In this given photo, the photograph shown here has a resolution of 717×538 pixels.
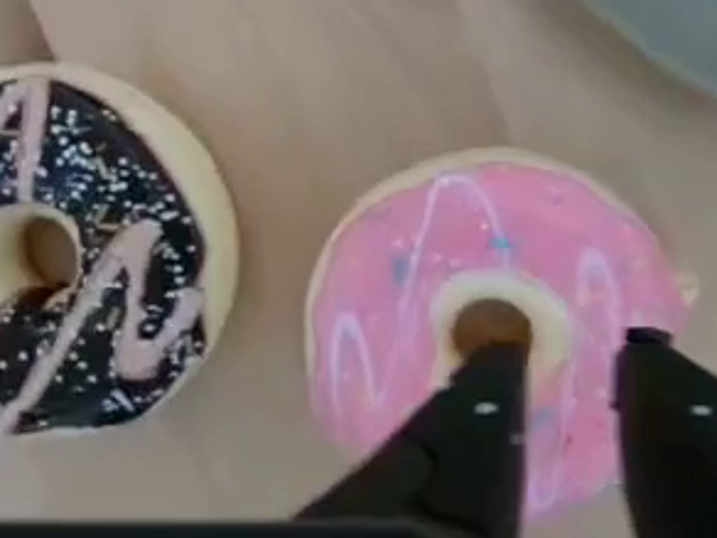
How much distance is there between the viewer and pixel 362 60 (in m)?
0.189

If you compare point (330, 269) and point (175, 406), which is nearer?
point (330, 269)

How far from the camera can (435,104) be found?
0.188 meters

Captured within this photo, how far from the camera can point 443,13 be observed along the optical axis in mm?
183

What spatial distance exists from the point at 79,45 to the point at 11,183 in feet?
0.138

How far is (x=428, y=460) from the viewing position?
6.9cm

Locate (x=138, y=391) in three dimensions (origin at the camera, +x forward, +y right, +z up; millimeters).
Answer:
(185, -47, -26)

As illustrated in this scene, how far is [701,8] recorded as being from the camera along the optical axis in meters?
0.163

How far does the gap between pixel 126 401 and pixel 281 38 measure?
3.53 inches

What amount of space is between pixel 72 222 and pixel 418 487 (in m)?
0.133

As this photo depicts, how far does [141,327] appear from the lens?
0.591 feet

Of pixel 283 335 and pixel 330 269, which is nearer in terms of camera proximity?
pixel 330 269

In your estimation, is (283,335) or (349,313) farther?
(283,335)

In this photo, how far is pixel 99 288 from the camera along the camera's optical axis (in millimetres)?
180

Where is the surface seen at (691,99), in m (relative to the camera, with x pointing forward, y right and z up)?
(0.177, 0.079, 0.040)

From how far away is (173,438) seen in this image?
215 millimetres

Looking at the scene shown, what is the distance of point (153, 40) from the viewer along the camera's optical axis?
196 mm

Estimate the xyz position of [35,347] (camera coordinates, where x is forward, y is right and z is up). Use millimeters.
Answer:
(184, -68, -16)

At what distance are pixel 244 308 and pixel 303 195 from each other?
0.106 feet

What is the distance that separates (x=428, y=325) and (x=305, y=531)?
0.137 meters

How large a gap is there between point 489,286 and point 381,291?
2.3cm
